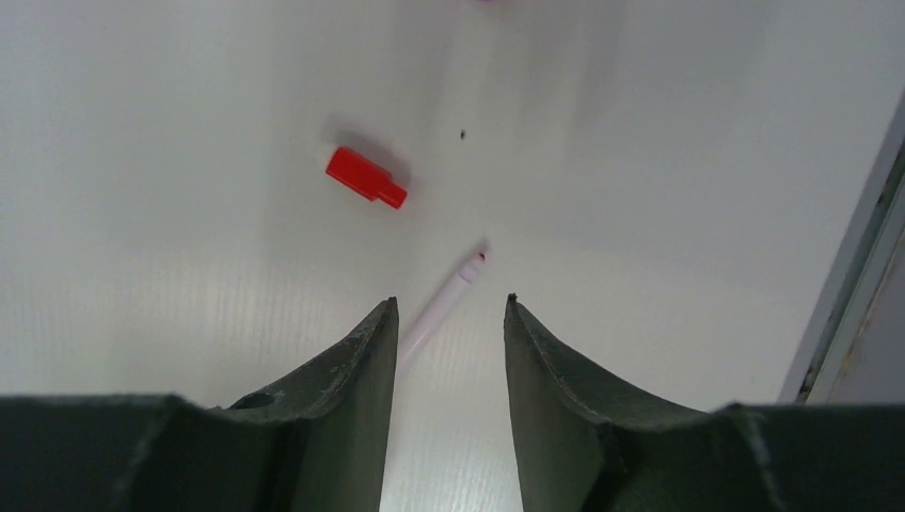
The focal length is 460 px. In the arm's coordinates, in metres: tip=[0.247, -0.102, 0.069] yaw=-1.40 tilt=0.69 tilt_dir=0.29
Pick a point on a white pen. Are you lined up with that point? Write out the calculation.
White pen: at (438, 307)
Spot straight below the gripper: (464, 266)
Offset right in the picture ~ -0.011 m
Offset up in the picture ~ -0.019 m
Picture right, in the arm's axes = (cos(yaw), sin(yaw)) = (cos(-1.40), sin(-1.40)) = (0.170, -0.985)
Picture up, in the arm's axes = (-sin(yaw), cos(yaw)) = (0.985, 0.170)
Move = offset right * picture right + offset up * picture up = -0.011 * (0.170, -0.985) + (-0.019) * (0.985, 0.170) = (-0.021, 0.008) m
Goal = tip + move = (0.247, -0.102) + (-0.021, 0.008) = (0.226, -0.094) m
Distance to move = sqrt((-0.021)**2 + 0.008**2) = 0.022 m
Lined up (within 0.02 m)? 0.022 >= 0.02, so no
